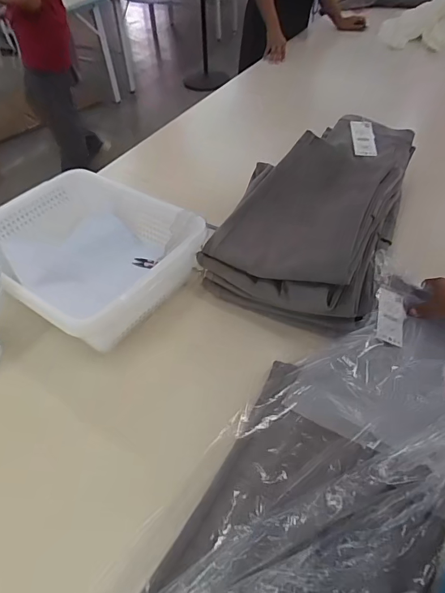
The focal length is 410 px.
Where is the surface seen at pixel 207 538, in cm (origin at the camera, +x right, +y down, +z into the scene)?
(-2.0, 32.7, 55.8)

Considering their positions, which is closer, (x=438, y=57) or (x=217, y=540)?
(x=217, y=540)

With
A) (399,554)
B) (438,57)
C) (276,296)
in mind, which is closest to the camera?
(399,554)

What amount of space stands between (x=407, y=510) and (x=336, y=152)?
72.4cm

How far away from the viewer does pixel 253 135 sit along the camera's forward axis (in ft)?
4.92

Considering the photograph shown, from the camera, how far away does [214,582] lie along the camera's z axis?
511 millimetres

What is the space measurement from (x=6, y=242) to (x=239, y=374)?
576 mm

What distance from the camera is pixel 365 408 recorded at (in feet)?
2.13

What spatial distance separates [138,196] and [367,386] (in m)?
0.60

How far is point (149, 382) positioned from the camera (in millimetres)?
745

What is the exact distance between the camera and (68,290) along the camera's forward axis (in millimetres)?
896

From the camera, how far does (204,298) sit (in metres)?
0.86

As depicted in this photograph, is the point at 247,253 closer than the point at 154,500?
No

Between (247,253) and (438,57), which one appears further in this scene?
(438,57)

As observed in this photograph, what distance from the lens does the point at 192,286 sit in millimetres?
886

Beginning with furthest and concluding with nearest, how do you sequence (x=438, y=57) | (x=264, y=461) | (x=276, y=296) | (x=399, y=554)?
(x=438, y=57), (x=276, y=296), (x=264, y=461), (x=399, y=554)

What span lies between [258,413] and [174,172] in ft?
3.26

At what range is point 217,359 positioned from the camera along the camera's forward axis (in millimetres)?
771

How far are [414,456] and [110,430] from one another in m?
0.48

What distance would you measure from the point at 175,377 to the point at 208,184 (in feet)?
3.02

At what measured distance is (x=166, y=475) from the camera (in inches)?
27.42

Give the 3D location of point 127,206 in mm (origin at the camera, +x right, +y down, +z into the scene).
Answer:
(-212, -202, 927)

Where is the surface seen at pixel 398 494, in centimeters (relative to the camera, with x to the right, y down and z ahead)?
(23.2, 26.1, 54.5)
